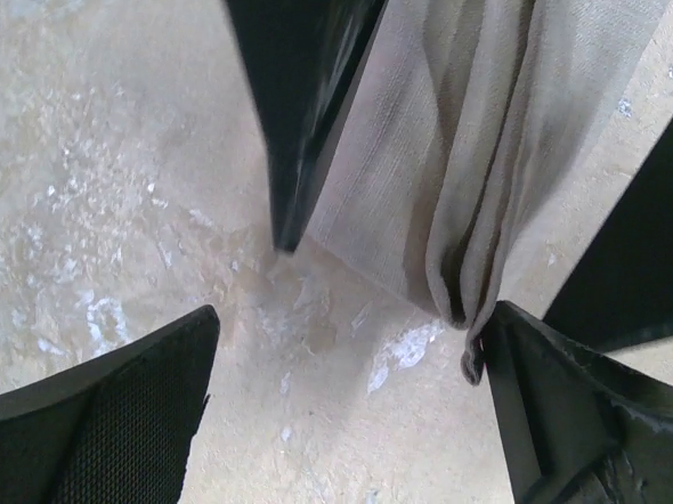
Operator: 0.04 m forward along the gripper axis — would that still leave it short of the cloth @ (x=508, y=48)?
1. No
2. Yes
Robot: 2. Yes
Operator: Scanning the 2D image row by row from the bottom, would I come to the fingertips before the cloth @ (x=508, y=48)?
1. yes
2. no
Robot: 1. yes
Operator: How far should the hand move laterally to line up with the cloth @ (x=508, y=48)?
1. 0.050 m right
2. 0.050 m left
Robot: 1. 0.050 m right
